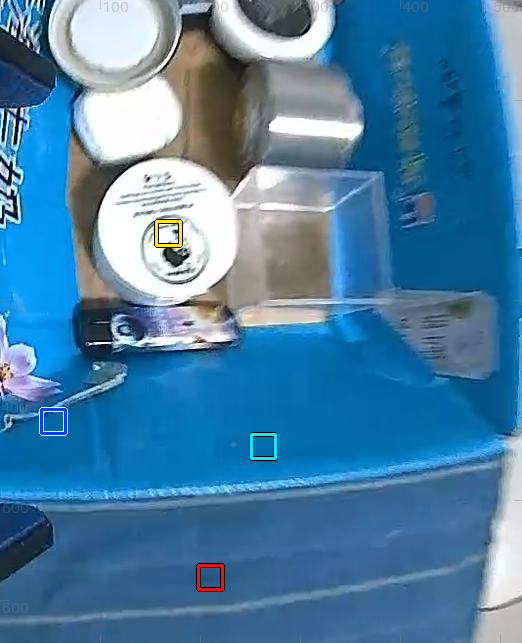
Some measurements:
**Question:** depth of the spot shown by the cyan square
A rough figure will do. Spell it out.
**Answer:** twenty-four centimetres

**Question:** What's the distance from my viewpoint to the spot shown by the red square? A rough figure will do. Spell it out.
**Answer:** thirty-three centimetres

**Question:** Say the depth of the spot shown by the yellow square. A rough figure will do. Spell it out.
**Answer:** thirty centimetres

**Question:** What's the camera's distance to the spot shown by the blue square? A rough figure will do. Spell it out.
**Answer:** twenty-four centimetres

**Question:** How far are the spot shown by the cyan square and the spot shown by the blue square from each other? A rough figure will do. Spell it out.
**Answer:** nine centimetres

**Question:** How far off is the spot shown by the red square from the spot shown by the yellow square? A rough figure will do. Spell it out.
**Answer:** twenty centimetres

